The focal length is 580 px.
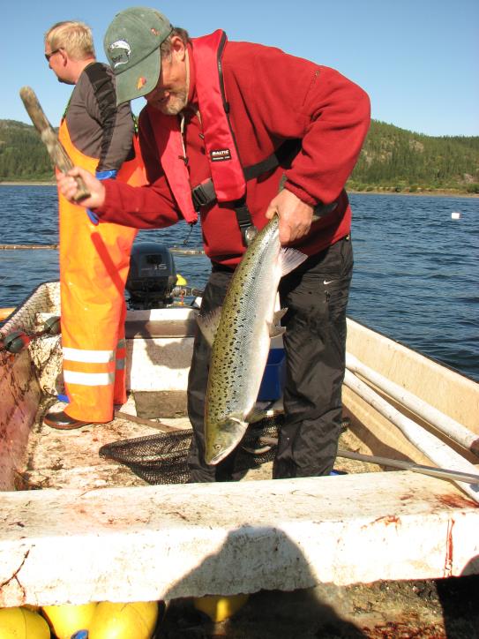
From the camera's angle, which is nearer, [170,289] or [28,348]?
[28,348]

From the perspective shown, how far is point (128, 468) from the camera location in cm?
421

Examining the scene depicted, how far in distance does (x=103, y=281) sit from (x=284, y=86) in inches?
87.5

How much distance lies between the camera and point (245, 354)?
8.86 ft

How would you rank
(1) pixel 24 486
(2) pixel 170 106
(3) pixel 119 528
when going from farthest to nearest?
(1) pixel 24 486 > (2) pixel 170 106 > (3) pixel 119 528

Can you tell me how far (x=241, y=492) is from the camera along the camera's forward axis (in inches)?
104

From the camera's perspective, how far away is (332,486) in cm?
271

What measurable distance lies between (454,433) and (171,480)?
182cm

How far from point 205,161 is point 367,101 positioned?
2.96ft

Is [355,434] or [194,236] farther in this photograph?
[194,236]

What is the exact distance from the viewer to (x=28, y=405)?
4844mm

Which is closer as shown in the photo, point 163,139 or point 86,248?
point 163,139

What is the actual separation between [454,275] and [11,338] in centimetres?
1714

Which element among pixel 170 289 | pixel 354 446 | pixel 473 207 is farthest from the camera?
pixel 473 207

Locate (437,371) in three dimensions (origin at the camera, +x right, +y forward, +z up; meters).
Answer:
(1.51, 4.43, -0.39)

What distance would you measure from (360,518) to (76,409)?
291 centimetres

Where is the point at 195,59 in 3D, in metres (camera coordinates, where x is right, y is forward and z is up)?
(-0.22, 2.89, 1.29)

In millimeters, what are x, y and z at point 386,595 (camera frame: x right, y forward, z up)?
(737, 2916, -1380)

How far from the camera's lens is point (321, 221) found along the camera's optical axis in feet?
10.00

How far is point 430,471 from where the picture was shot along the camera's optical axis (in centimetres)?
280

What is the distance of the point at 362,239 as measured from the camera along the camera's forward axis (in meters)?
29.3

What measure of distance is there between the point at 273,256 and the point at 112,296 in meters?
2.11

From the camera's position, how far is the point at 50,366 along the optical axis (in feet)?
17.5
